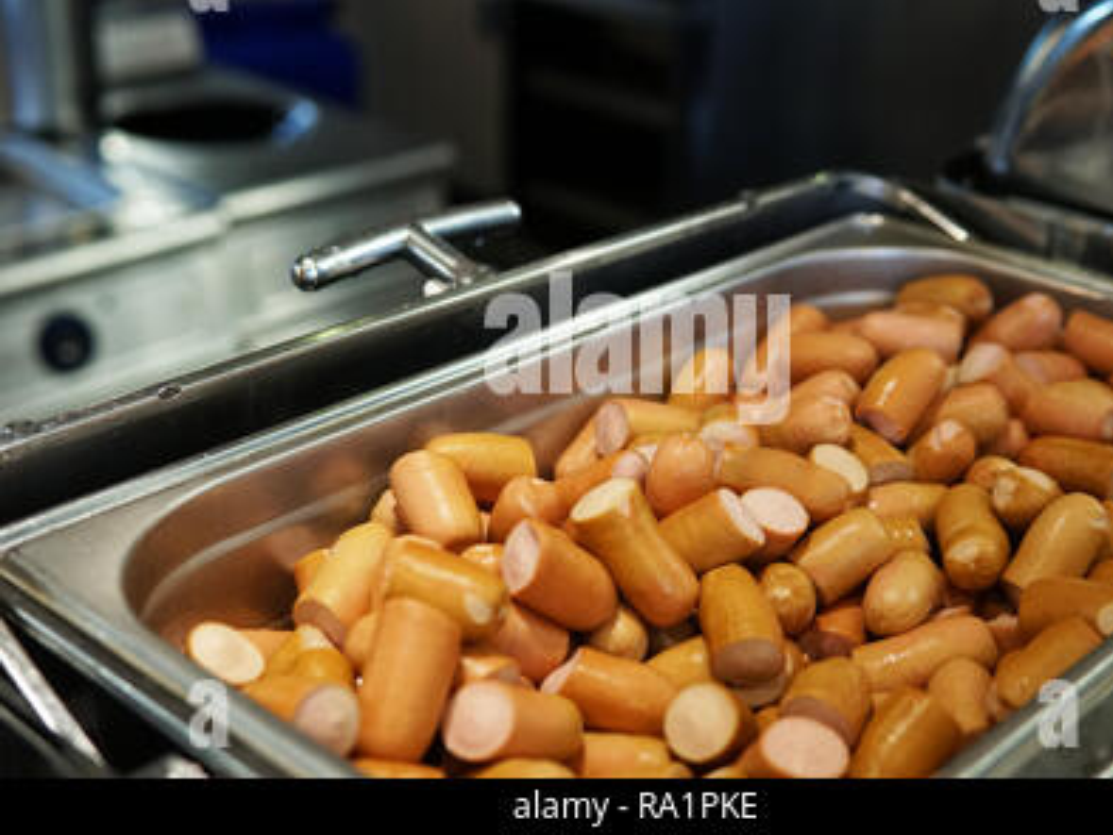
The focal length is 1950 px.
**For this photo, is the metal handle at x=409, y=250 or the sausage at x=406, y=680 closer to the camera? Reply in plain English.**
Should be the sausage.

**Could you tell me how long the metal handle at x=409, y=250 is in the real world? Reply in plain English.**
I'd guess 9.8 centimeters.

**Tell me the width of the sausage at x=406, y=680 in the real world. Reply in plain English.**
roughly 2.9 centimeters

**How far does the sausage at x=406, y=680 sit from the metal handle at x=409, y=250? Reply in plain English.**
Around 23.2 centimeters.

